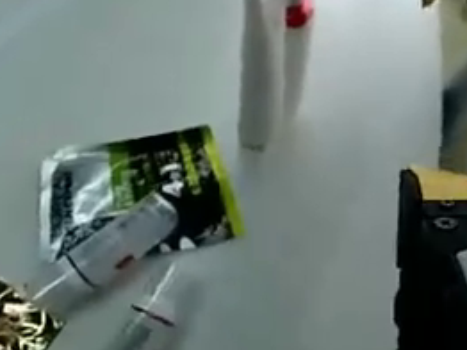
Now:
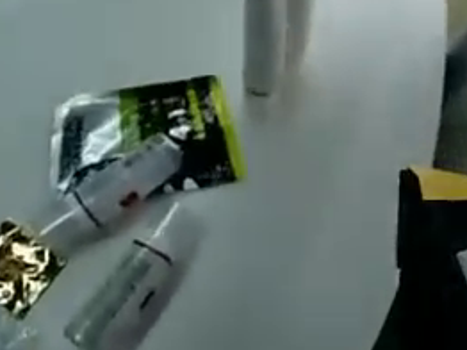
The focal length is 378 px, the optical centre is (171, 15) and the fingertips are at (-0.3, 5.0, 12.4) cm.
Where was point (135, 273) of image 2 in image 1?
[135, 340]
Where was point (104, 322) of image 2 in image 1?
out of view
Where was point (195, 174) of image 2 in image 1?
[191, 233]
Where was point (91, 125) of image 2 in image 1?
[81, 182]
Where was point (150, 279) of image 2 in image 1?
[151, 344]
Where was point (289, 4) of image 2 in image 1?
[287, 55]
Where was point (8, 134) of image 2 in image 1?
out of view
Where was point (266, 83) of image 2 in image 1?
[262, 136]
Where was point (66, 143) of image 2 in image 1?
[56, 201]
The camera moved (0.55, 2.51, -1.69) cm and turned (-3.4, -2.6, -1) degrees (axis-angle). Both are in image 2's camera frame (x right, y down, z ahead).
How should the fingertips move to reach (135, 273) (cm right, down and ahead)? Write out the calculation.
In image 1: (135, 340)
Lens distortion: too large to triangulate
Estimated depth ≈ 19.1 cm
Right of the camera ≈ -2.2 cm
Down from the camera ≈ 15.7 cm
From the fingertips = (right, down, depth) − fingertips = (-2.2, 15.7, 19.1) − (-0.3, 5.0, 12.4) = (-1.9, 10.7, 6.7) cm
Would the fingertips close on that exact spot? no
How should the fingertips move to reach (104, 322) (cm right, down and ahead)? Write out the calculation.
In image 1: out of view, so can't triangulate
Estimated depth ≈ 16.5 cm
Right of the camera ≈ -3.9 cm
Down from the camera ≈ 18.0 cm
From the fingertips = (right, down, depth) − fingertips = (-3.9, 18.0, 16.5) − (-0.3, 5.0, 12.4) = (-3.6, 13.0, 4.1) cm
Would the fingertips close on that exact spot? no
